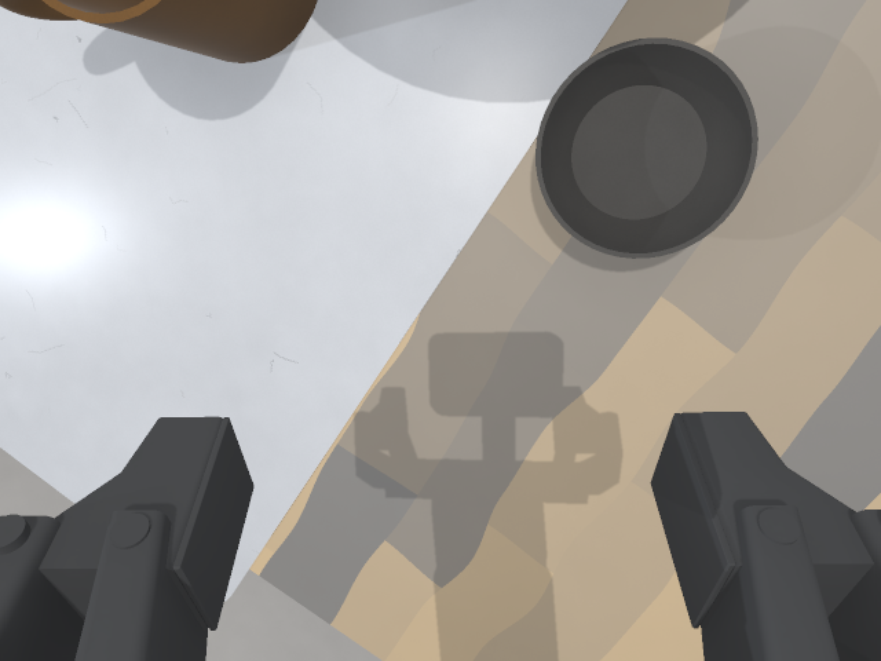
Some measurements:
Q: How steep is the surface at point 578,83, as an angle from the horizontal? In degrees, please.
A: 74
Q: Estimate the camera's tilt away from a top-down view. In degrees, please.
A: 20
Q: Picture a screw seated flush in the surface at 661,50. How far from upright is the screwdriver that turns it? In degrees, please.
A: 76
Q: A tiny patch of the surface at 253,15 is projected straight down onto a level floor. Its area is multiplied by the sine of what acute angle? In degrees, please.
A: 0
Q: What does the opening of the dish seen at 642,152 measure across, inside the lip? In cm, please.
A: 7.3
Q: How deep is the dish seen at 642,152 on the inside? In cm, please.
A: 2.8
